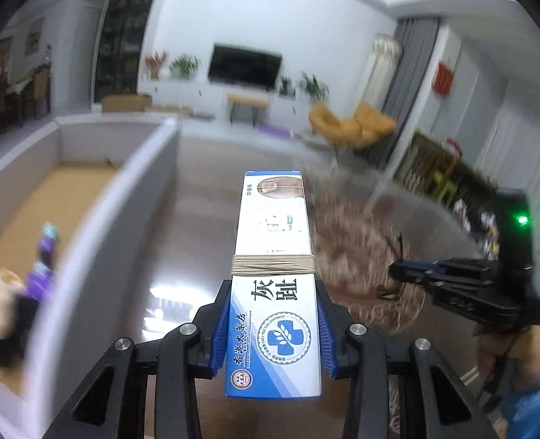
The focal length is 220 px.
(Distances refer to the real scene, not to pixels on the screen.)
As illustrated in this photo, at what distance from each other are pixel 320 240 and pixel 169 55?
10.190 ft

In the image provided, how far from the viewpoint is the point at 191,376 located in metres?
0.059

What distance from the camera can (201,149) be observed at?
50.4cm

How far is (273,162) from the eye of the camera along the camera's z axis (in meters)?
0.535

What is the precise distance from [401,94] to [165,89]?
2.911 m

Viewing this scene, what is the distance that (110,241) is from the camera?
6.38 inches

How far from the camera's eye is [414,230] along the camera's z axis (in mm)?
478

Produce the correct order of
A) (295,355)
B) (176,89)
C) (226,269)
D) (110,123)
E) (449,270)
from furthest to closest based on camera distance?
(176,89), (110,123), (226,269), (449,270), (295,355)

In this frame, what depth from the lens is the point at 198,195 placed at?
36.0 centimetres

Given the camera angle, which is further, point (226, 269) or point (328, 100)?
point (328, 100)

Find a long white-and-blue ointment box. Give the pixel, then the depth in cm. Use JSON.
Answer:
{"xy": [273, 335], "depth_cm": 8.9}

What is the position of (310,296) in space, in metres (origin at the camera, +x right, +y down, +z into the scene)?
(0.019, 0.036, 0.099)

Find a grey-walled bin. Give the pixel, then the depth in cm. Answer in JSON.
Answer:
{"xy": [105, 214], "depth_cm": 14.9}

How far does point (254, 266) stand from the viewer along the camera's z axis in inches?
4.34

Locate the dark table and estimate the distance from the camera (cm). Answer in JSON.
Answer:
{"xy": [189, 232], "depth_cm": 29.1}

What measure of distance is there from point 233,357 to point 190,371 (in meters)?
0.028

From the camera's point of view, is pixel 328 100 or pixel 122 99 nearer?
pixel 122 99

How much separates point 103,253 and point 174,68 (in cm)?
305.3

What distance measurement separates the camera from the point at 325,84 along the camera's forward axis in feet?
8.187

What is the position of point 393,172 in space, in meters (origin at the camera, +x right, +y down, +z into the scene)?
(1.482, -0.575, 2.379)
